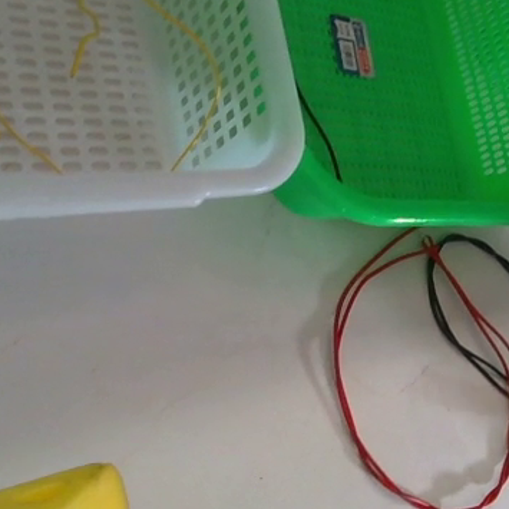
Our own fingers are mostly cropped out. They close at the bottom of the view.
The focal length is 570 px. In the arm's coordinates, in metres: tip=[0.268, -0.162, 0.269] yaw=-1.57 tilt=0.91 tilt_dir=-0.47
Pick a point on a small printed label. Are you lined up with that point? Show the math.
Small printed label: at (351, 32)
Where the gripper would land if lowered vertically: (111, 479)
Gap right in the picture ~ 0.145 m
Gap up in the picture ~ 0.351 m
Picture right, in the arm's axes = (cos(yaw), sin(yaw)) = (cos(-1.57), sin(-1.57)) = (0.001, -1.000)
Picture up, in the arm's axes = (-sin(yaw), cos(yaw)) = (1.000, 0.001)
Move = gap right * picture right + gap up * picture up = 0.145 * (0.001, -1.000) + 0.351 * (1.000, 0.001) = (0.351, -0.145) m
New position = tip + move = (0.268, -0.162) + (0.351, -0.145) = (0.619, -0.307) m
Length of the move = sqrt(0.351**2 + (-0.145)**2) = 0.380 m
Lined up (within 0.02 m)? 0.380 >= 0.02, so no
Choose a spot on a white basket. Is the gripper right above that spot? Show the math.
White basket: at (115, 125)
Where the gripper would land if lowered vertically: (111, 479)
Gap right in the picture ~ -0.024 m
Gap up in the picture ~ 0.207 m
Picture right, in the arm's axes = (cos(yaw), sin(yaw)) = (cos(-1.57), sin(-1.57)) = (0.001, -1.000)
Picture up, in the arm's axes = (-sin(yaw), cos(yaw)) = (1.000, 0.001)
Move = gap right * picture right + gap up * picture up = -0.024 * (0.001, -1.000) + 0.207 * (1.000, 0.001) = (0.207, 0.024) m
New position = tip + move = (0.268, -0.162) + (0.207, 0.024) = (0.475, -0.138) m
Length of the move = sqrt(0.207**2 + 0.024**2) = 0.208 m
Lined up (within 0.02 m)? 0.208 >= 0.02, so no
